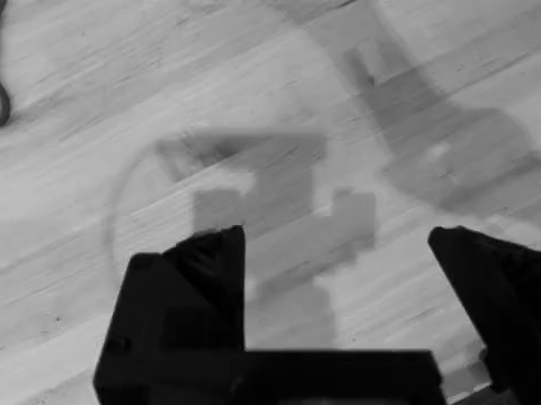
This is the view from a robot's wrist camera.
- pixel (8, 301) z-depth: 418 millimeters.
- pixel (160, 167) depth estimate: 427 millimeters.
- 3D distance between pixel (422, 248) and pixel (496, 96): 182 millimeters.
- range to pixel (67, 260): 422 millimeters.
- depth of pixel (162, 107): 423 millimeters.
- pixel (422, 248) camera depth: 461 millimeters.
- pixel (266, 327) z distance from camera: 448 millimeters.
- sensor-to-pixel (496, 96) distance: 459 millimeters.
